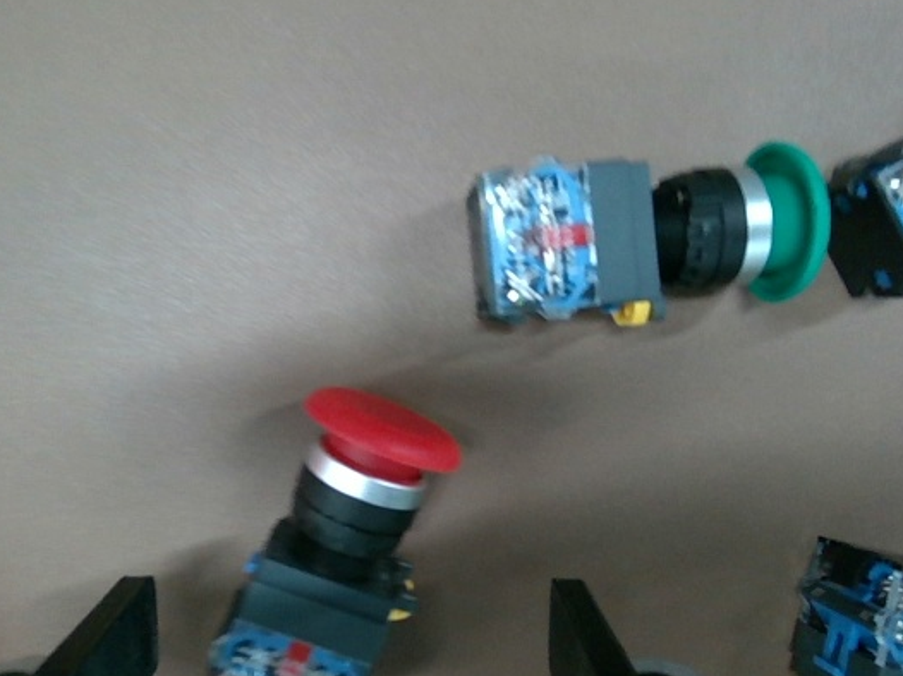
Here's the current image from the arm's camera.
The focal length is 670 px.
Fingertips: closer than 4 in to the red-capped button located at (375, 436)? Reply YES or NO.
YES
